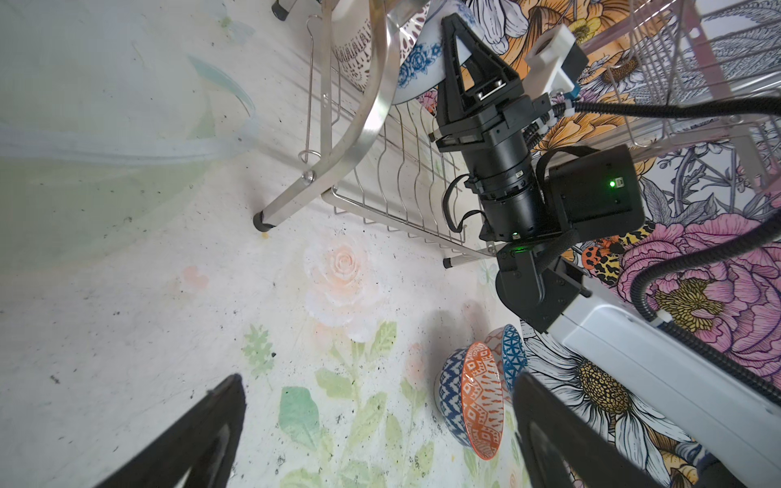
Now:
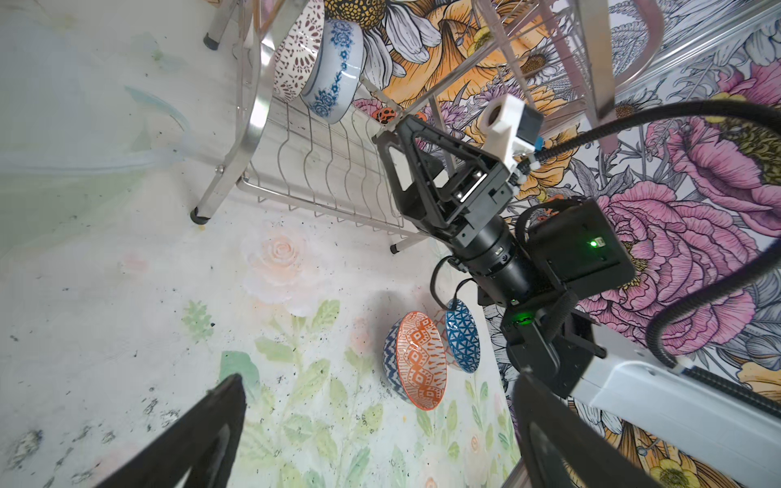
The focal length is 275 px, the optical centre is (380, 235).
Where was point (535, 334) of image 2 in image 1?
moved
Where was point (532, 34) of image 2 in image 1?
[632, 33]
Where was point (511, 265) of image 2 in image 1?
moved
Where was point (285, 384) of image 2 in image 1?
[343, 424]
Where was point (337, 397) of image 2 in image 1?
[392, 437]
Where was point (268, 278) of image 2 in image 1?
[330, 297]
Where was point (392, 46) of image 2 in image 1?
hidden
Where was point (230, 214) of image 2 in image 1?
[293, 220]
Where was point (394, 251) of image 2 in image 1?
[447, 266]
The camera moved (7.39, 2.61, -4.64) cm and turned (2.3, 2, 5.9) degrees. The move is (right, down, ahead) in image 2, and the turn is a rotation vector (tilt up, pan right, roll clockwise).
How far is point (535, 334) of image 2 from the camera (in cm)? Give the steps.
Same point in image 1: it moved, so can't triangulate
Depth by eye: about 24.7 cm
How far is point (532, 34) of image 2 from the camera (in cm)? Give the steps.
Same point in image 1: (632, 33)
Lens distortion: small, but non-square pixels can throw off triangulation
Depth by eye: about 52.0 cm
